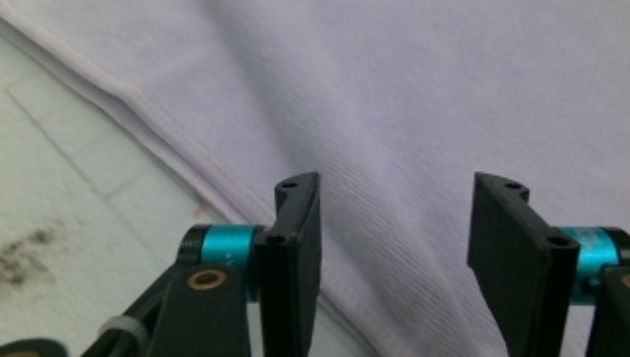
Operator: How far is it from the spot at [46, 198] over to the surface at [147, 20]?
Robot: The distance is about 92 millimeters.
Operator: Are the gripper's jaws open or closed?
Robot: The jaws are open, with a gap between them.
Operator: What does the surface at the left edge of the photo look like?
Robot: It is a pale, whitish surface with faint lines and some dark smudges.
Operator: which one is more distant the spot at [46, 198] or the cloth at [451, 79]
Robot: The farther one is the cloth.
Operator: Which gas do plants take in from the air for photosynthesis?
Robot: Plants take in carbon dioxide for photosynthesis.
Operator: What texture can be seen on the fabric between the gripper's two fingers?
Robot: It has a fine ribbed texture of thin, closely spaced lines.
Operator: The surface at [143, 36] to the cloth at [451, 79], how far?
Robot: Approximately 133 millimeters.
